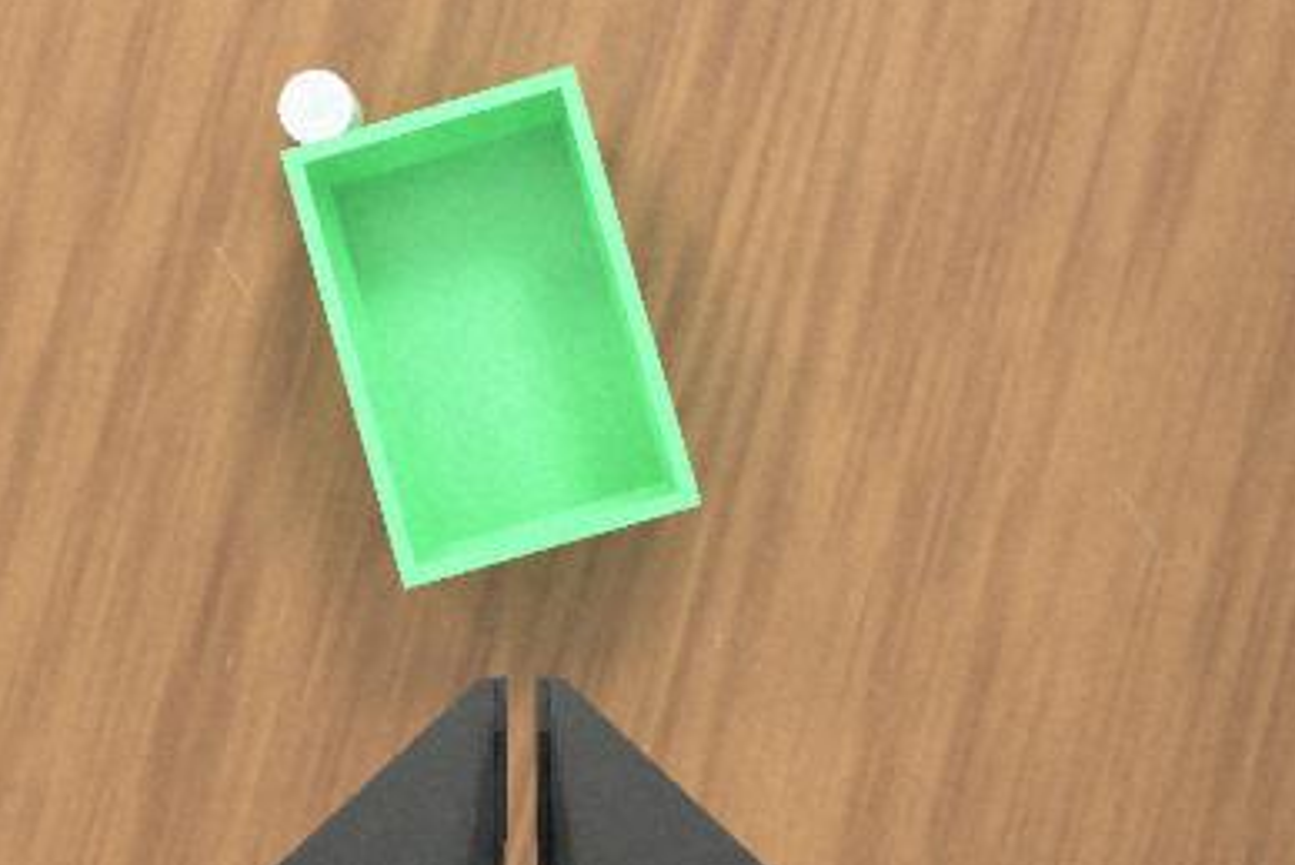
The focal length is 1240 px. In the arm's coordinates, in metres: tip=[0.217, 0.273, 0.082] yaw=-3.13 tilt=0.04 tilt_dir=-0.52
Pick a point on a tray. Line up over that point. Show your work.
Tray: pixel (488, 328)
Going straight down, the gripper lands at: (541, 585)
Offset right in the picture ≈ -0.013 m
Offset up in the picture ≈ 0.062 m
Picture right, in the arm's axes = (cos(yaw), sin(yaw)) = (cos(-3.13), sin(-3.13)) = (-1.000, -0.012)
Picture up, in the arm's axes = (-sin(yaw), cos(yaw)) = (0.012, -1.000)
Move = offset right × picture right + offset up × picture up = -0.013 × (-1.000, -0.012) + 0.062 × (0.012, -1.000) = (0.014, -0.062) m
Target = tip + move = (0.217, 0.273) + (0.014, -0.062) = (0.231, 0.211) m
Distance to move = √(0.014² + (-0.062)²) = 0.064 m
Lined up before the move (within 0.02 m)? 0.064 ≥ 0.02, so no
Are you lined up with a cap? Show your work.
Cap: pixel (318, 108)
Going straight down, the gripper lands at: (541, 585)
Offset right in the picture ≈ -0.052 m
Offset up in the picture ≈ 0.113 m
Picture right, in the arm's axes = (cos(yaw), sin(yaw)) = (cos(-3.13), sin(-3.13)) = (-1.000, -0.012)
Picture up, in the arm's axes = (-sin(yaw), cos(yaw)) = (0.012, -1.000)
Move = offset right × picture right + offset up × picture up = -0.052 × (-1.000, -0.012) + 0.113 × (0.012, -1.000) = (0.053, -0.112) m
Target = tip + move = (0.217, 0.273) + (0.053, -0.112) = (0.270, 0.161) m
Distance to move = √(0.053² + (-0.112)²) = 0.124 m
Lined up (within 0.02 m)? 0.124 ≥ 0.02, so no
